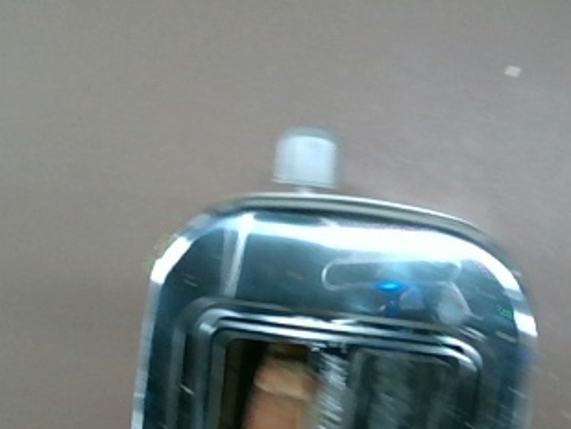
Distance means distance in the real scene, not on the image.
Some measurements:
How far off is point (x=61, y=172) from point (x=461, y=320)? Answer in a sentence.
From point (x=461, y=320) to point (x=61, y=172) it is 12.2 inches.
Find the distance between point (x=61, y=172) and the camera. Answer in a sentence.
The z-distance from the camera to point (x=61, y=172) is 18.9 inches.
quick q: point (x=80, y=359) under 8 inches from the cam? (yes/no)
No.
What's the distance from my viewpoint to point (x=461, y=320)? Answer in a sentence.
The camera depth at point (x=461, y=320) is 10.1 inches.
